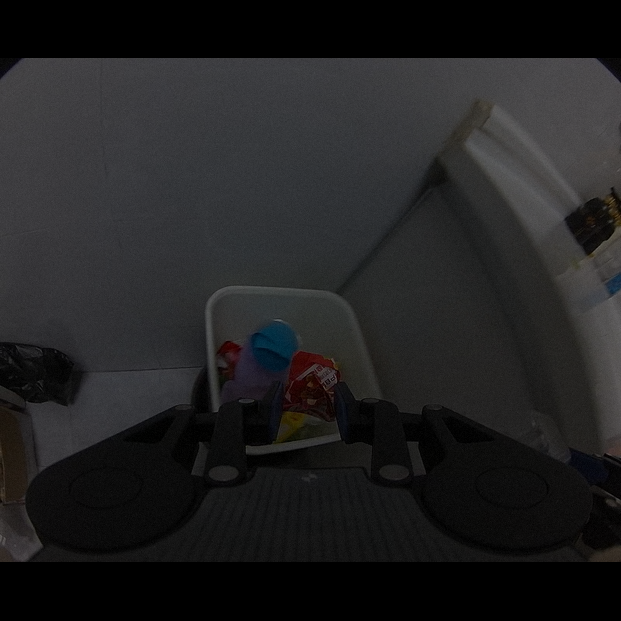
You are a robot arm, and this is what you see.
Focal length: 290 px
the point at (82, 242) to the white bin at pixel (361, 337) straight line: 0.381 meters
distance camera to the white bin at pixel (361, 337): 0.397 meters
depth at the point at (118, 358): 0.541 meters
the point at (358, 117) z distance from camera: 0.196 meters
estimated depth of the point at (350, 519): 0.045 meters
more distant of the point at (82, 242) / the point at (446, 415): the point at (82, 242)
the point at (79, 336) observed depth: 0.406 meters
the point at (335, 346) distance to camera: 0.431 meters
